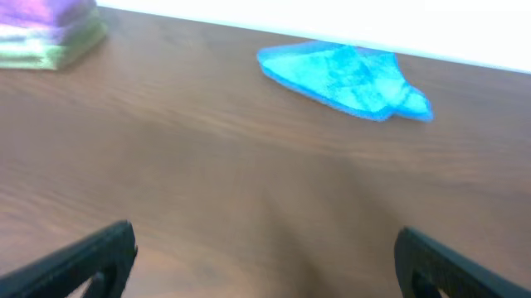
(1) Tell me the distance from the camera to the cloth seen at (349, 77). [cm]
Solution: ~43.9 cm
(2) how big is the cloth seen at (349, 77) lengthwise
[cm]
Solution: ~27.5 cm
